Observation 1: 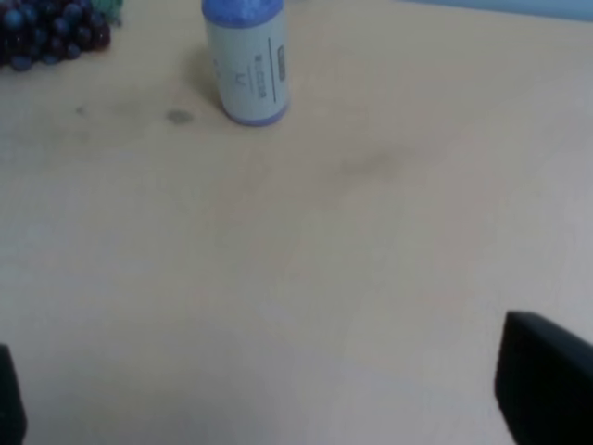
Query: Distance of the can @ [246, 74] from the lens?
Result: approximately 45.4 cm
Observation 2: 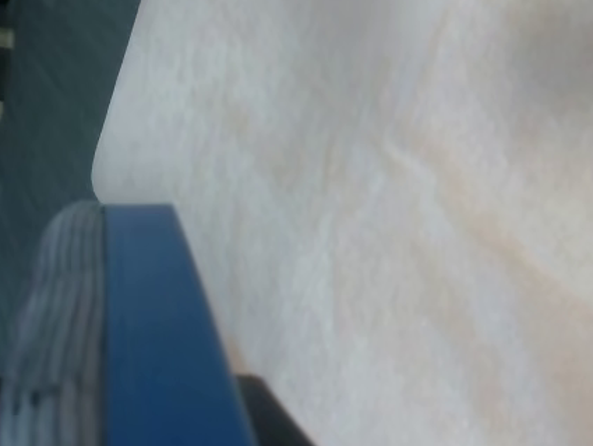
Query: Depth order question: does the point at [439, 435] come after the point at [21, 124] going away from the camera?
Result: no
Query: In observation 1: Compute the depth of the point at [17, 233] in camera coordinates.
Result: approximately 44.2 cm
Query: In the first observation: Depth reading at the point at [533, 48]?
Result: approximately 56.6 cm
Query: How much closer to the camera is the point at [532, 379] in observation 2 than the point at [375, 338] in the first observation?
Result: 5.7 cm
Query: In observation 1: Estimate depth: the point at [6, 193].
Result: approximately 46.5 cm
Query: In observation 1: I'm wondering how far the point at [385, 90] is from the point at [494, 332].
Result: approximately 25.2 cm
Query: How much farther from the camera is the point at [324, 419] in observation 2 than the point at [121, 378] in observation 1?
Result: 6.1 cm
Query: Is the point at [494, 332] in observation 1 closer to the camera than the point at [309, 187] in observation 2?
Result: yes
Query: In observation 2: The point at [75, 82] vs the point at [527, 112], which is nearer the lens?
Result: the point at [527, 112]
